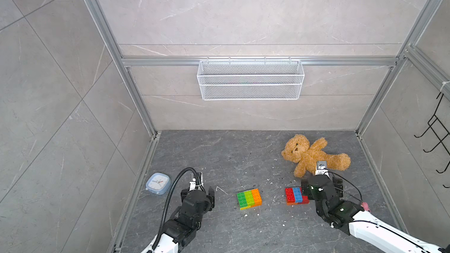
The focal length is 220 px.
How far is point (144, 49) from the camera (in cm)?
91.1
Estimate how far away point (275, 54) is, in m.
0.929
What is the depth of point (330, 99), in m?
1.107
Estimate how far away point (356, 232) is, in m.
0.560
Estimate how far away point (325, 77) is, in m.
1.009
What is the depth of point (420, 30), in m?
0.832
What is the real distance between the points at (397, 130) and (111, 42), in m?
1.282
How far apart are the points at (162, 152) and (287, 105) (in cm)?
69.9
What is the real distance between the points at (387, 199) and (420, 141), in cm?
31.2
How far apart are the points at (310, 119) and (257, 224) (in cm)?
64.4
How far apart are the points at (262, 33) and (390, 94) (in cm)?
68.1
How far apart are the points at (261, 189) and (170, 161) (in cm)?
48.4
